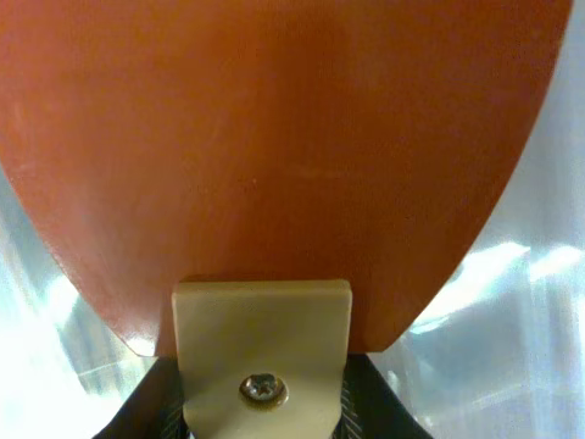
Depth comparison between the surface at (557, 409) and the surface at (272, 184): which is farther?

the surface at (557, 409)

Please estimate how far the surface at (39, 373) lies from the surface at (569, 216).

10.4 in

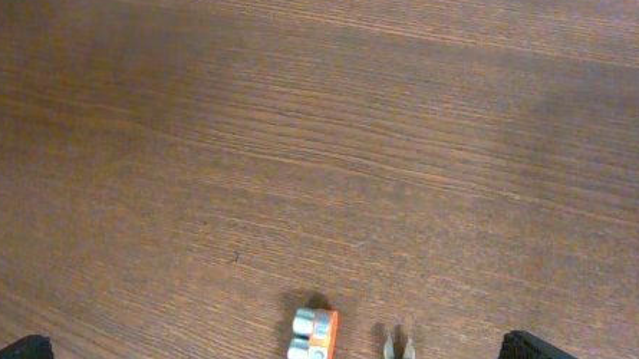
Depth comparison between the surface at (583, 353) and the surface at (270, 138): which is farther?

the surface at (270, 138)

Please estimate how far the surface at (497, 39) lies from the surface at (145, 118).

9.8 in

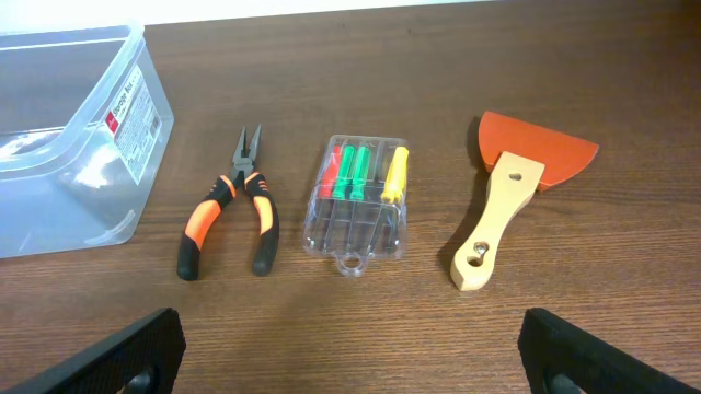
Depth comparison between the surface at (460, 257) and the printed label at pixel (133, 115): which is farther?

the printed label at pixel (133, 115)

Please estimate how far the printed label at pixel (133, 115) lies from the surface at (309, 43).

10.9 in

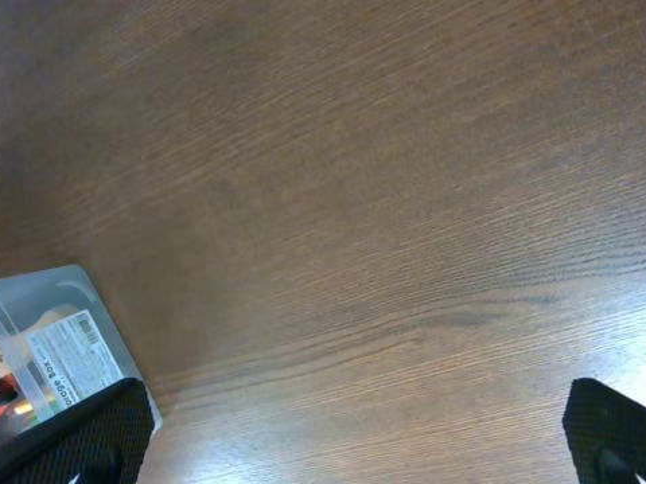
Please estimate how far the tub at pixel (54, 303) lies from the labelled box at pixel (54, 352).

1.6 in

